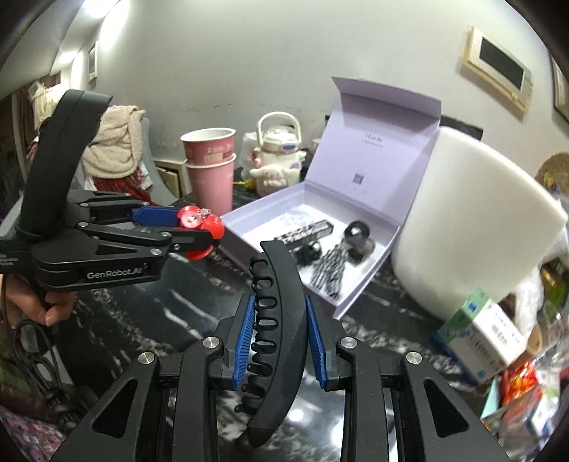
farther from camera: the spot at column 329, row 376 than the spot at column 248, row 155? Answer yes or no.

no

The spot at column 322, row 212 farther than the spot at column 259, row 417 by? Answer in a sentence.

Along the depth axis, the spot at column 322, row 212 lies beyond the spot at column 259, row 417 by 37.4 centimeters.

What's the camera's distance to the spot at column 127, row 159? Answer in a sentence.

Looking through the camera, the spot at column 127, row 159 is about 73.8 centimeters away.

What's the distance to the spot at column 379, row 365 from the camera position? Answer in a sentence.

The estimated depth of the spot at column 379, row 365 from the camera is 6.2 centimeters.

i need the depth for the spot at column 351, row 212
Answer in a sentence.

The range from the camera to the spot at column 351, row 212 is 40.7 centimeters.

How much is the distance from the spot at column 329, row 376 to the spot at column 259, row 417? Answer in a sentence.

The Euclidean distance from the spot at column 329, row 376 to the spot at column 259, row 417 measures 5.3 centimeters.

